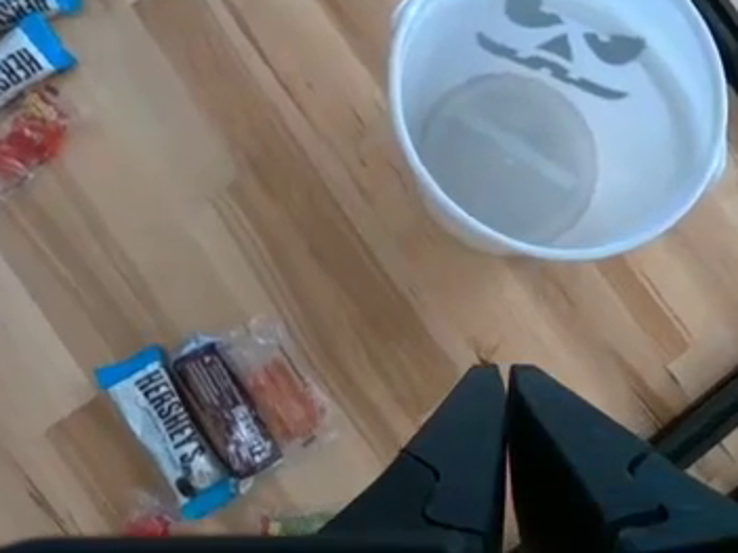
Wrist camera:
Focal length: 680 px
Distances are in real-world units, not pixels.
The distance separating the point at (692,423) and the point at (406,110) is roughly 0.235 m.
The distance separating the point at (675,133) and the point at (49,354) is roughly 0.343 m.
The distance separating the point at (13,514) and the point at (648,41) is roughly 0.401 m.
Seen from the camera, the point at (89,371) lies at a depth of 0.383 m.
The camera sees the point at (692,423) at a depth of 0.367 m.
